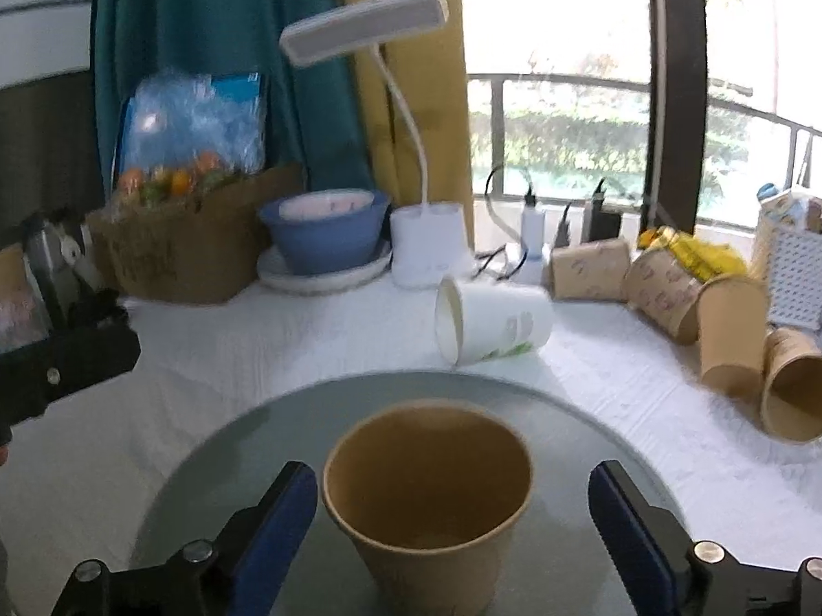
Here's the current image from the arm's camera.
[INFO] farther of the plain brown cup at column 429, row 483 and the white basket: The white basket.
[INFO] depth order the white paper cup at column 483, row 321 vs the cardboard box at column 196, row 250 - farther: The cardboard box.
[INFO] the white paper cup at column 483, row 321 size along longest axis: 10.2 cm.
[INFO] required jaw opening for the white paper cup at column 483, row 321: 5.9 cm.
